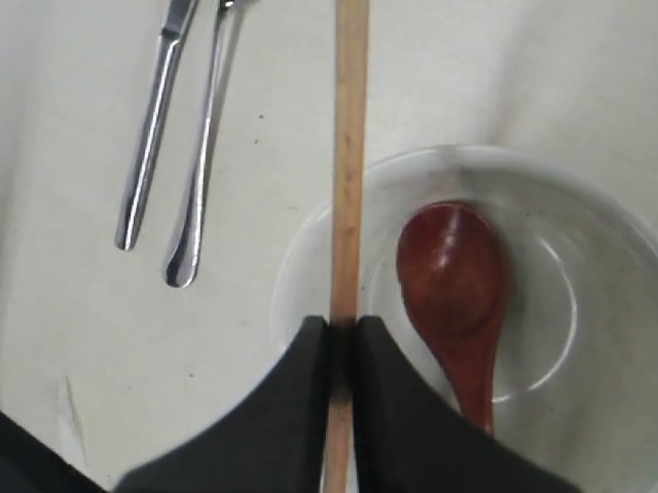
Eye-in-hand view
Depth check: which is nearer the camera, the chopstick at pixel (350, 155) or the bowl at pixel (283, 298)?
The chopstick
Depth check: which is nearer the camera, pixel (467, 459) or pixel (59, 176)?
Pixel (467, 459)
